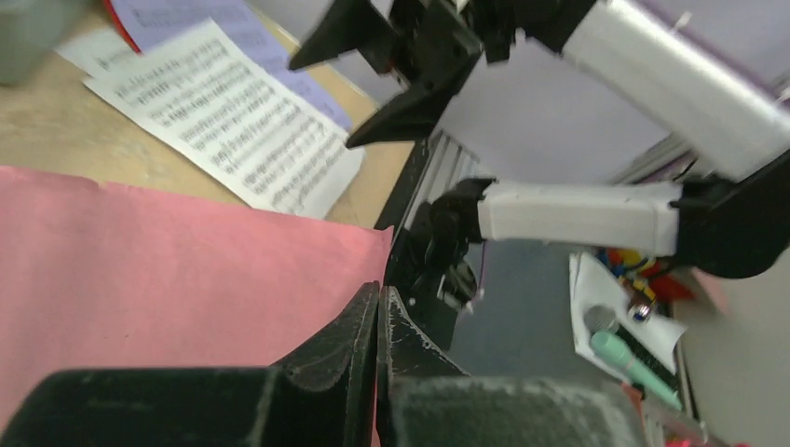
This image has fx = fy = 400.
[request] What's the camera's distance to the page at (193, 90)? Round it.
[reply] 51 centimeters
